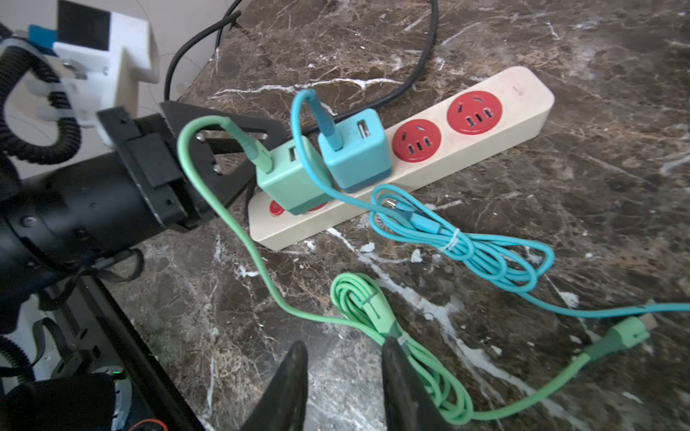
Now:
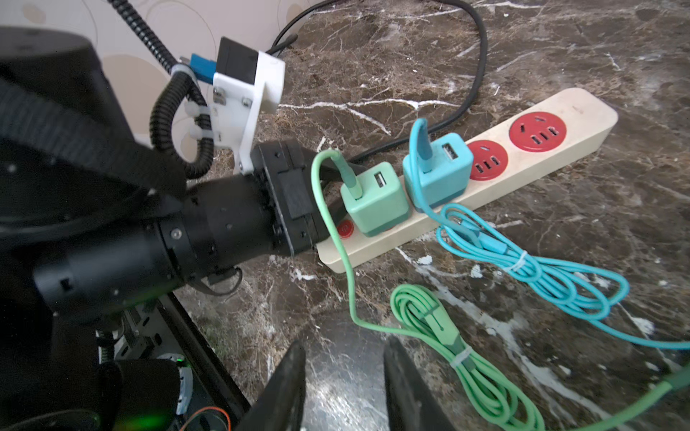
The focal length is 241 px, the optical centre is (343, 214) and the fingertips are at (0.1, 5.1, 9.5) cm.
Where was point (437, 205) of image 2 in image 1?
[365, 185]
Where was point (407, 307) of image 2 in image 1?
[348, 297]
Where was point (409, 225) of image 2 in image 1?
[338, 204]
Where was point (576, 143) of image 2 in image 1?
[510, 126]
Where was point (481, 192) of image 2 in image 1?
[411, 174]
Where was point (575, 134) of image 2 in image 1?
[511, 116]
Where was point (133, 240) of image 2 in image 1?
out of view
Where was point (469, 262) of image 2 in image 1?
[409, 247]
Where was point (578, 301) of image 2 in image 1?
[509, 275]
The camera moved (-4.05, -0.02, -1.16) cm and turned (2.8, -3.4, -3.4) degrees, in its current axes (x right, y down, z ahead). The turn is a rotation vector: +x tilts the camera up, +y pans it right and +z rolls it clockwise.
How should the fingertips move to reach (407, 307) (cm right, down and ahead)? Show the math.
In image 1: (348, 297)
Lens distortion: small
Without the rotation = (348, 297) rotated by (-2.8, 3.4, 3.4) degrees = (357, 311)
Disparity in x = 357 - 407 = -50 px
Pixels from centre = 357 - 343 = 14 px
Depth = (focal length × move right - pixels from centre × move ahead) / disparity = (241 × (-4.05) - 14 × (-1.16)) / (-50) = (-976.05 - (-16.24)) / (-50) = -959.81 / (-50) = 19.2 cm
Right of the camera ≈ 5.1 cm
Down from the camera ≈ 7.0 cm
From the fingertips = (right, down, depth) - fingertips = (5.1, 7.0, 19.2) - (0.1, 5.1, 9.5) = (5.0, 1.9, 9.7) cm
Between the fingers? no
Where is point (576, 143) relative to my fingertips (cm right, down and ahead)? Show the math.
In image 1: (510, 126)
Lens distortion: small
Without the rotation = (510, 126) rotated by (-2.8, 3.4, 3.4) degrees = (534, 146)
Disparity in x = 534 - 576 = -42 px
Pixels from centre = 534 - 343 = 191 px
Depth = (focal length × move right - pixels from centre × move ahead) / disparity = (241 × (-4.05) - 191 × (-1.16)) / (-42) = (-976.05 - (-221.56)) / (-42) = -754.49 / (-42) = 18.0 cm
Right of the camera ≈ 17.4 cm
Down from the camera ≈ -4.9 cm
From the fingertips = (right, down, depth) - fingertips = (17.4, -4.9, 18.0) - (0.1, 5.1, 9.5) = (17.3, -10.0, 8.5) cm
Between the fingers? no
